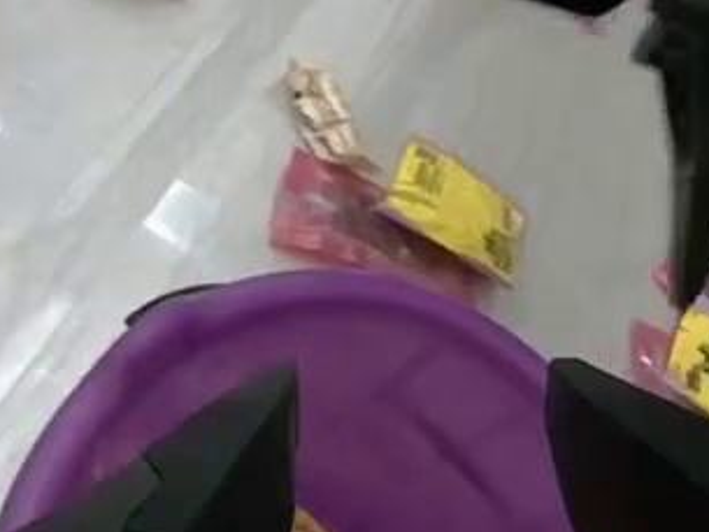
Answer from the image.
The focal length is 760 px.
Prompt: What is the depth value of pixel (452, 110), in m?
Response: 0.450 m.

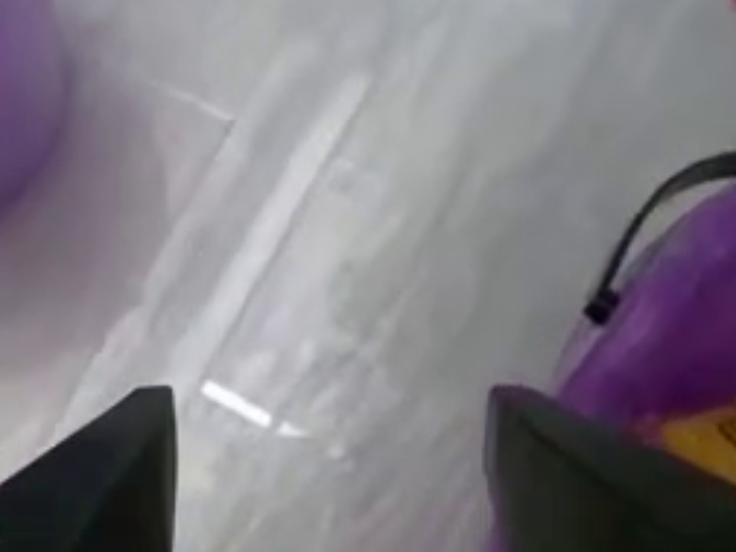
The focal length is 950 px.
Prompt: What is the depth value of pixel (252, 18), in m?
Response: 0.278 m.

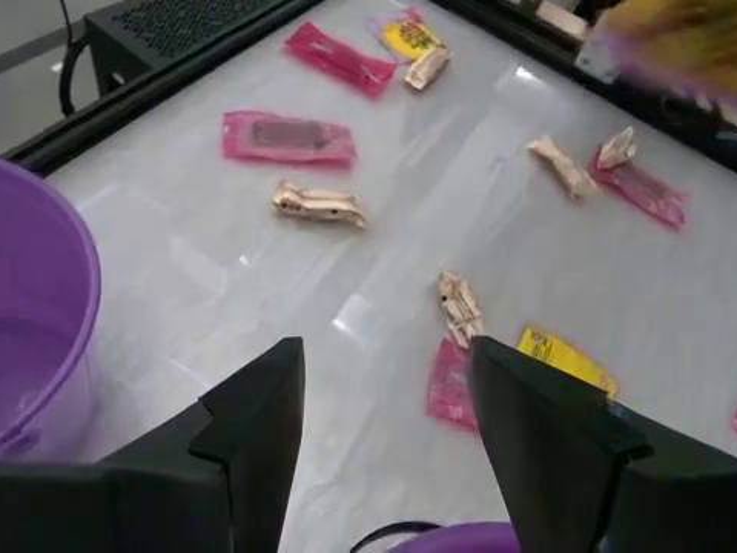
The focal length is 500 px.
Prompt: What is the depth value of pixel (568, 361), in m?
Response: 0.374 m.

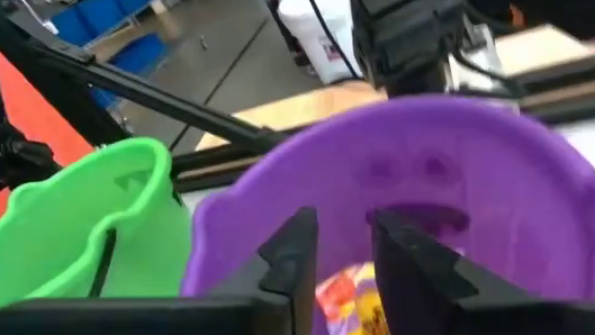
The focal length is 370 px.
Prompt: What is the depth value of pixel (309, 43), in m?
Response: 2.041 m.

